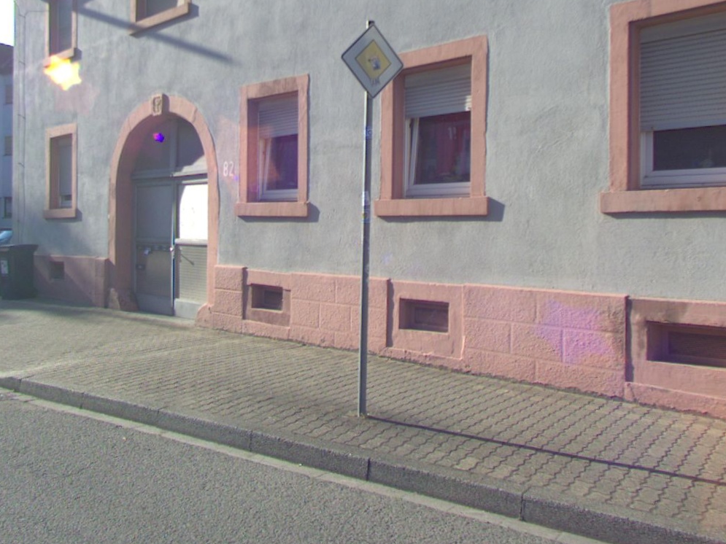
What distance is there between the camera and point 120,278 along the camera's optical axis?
1232 centimetres

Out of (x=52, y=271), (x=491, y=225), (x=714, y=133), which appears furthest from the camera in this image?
(x=52, y=271)

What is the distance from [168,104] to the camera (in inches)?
431

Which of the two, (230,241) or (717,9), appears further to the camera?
(230,241)

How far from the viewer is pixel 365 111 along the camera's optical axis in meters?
8.15

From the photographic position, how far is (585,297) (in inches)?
250

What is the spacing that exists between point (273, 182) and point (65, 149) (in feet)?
20.0

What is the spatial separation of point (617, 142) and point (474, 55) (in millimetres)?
1698

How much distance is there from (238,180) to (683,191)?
577 cm

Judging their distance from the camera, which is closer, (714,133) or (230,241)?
(714,133)

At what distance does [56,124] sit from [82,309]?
389 cm

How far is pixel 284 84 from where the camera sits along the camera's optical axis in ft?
29.6

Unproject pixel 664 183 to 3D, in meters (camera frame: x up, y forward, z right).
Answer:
(0.72, 6.17, 2.48)

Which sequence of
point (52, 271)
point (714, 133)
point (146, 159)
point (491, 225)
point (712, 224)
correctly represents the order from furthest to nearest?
point (52, 271), point (146, 159), point (491, 225), point (714, 133), point (712, 224)

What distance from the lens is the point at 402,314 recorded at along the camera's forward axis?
25.6 feet

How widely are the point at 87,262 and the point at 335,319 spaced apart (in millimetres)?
6310

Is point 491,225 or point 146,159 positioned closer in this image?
point 491,225

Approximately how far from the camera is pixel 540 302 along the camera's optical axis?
21.9ft

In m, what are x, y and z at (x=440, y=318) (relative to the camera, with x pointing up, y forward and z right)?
(-0.46, 7.64, 0.78)

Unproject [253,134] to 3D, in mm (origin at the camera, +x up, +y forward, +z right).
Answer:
(1808, 9644, -1487)

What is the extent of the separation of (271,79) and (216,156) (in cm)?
149

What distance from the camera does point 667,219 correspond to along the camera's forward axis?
5.94 metres

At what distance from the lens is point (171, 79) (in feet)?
35.6
